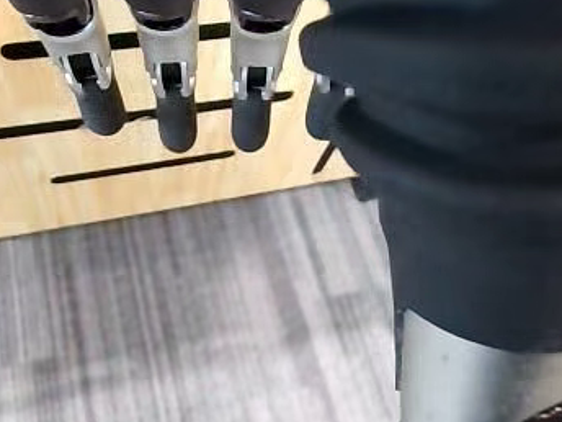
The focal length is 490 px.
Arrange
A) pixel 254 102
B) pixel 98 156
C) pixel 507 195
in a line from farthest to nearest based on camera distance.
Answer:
pixel 98 156 → pixel 254 102 → pixel 507 195

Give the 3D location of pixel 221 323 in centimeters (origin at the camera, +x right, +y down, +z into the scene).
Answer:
(-7.8, 14.6, 62.4)

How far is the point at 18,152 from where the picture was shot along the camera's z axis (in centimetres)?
43.2

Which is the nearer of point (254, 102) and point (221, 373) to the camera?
point (254, 102)

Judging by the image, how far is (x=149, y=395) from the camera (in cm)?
56.2

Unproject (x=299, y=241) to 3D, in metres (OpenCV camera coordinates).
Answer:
(0.025, 0.044, 0.705)

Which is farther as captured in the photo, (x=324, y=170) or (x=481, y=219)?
(x=324, y=170)

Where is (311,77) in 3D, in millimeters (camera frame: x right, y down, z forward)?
(26, -121, 478)

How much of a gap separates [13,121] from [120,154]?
116mm

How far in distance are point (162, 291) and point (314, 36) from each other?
0.589 m

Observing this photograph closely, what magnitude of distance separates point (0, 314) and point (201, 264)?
0.856 feet

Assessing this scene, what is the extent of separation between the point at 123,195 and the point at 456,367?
52.4 cm

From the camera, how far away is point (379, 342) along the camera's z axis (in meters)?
0.660

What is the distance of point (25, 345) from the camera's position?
0.557m

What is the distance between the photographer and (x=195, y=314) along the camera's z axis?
24.46 inches

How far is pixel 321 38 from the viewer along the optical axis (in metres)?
0.071

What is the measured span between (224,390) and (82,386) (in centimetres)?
17.2

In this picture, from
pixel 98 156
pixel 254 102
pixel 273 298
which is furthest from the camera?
pixel 273 298

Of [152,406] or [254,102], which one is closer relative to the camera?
[254,102]

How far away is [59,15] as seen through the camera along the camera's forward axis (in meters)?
0.115

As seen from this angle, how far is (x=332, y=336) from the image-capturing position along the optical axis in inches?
25.59

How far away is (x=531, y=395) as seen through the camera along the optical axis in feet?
0.256
